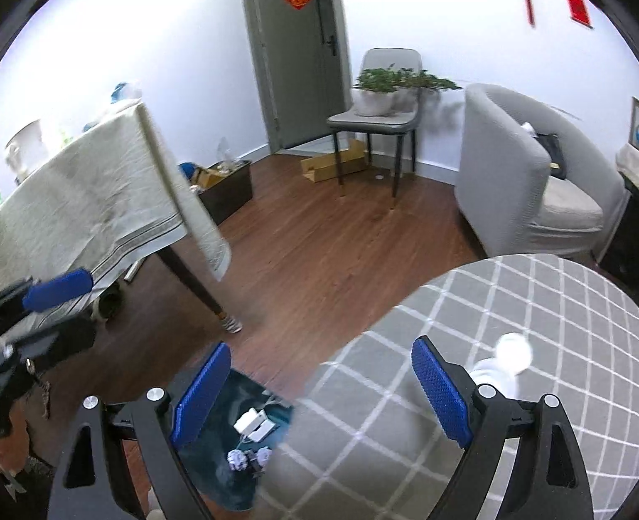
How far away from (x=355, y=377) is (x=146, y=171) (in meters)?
0.468

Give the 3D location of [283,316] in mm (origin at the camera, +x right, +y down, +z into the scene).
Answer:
(-123, 191, 841)

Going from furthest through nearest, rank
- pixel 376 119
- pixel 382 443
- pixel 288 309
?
pixel 376 119
pixel 288 309
pixel 382 443

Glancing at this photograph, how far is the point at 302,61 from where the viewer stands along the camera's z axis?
1829 mm

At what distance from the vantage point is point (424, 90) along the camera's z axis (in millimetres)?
1137

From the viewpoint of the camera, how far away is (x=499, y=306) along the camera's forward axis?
0.172 metres

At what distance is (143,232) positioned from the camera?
40.7cm

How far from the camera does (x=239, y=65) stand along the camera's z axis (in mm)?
1528

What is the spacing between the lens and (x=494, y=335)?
0.508 feet

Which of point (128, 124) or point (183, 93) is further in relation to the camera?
point (183, 93)

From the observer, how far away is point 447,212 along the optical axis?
117.6 cm

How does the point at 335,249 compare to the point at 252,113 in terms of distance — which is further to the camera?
the point at 252,113

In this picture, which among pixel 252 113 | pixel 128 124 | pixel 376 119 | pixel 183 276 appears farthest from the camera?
pixel 252 113

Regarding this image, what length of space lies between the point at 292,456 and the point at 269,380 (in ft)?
2.022

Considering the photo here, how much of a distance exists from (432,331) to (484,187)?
85.2cm

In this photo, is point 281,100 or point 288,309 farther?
point 281,100

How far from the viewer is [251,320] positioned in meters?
0.841

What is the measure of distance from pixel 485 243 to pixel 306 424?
92.1cm

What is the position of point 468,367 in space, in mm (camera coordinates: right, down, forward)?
(102, 73, 142)

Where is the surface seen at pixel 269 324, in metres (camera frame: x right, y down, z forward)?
(-0.167, 0.213, 0.822)

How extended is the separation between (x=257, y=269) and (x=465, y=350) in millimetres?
949

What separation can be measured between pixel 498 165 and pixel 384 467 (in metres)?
0.875

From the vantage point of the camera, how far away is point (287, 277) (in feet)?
3.204
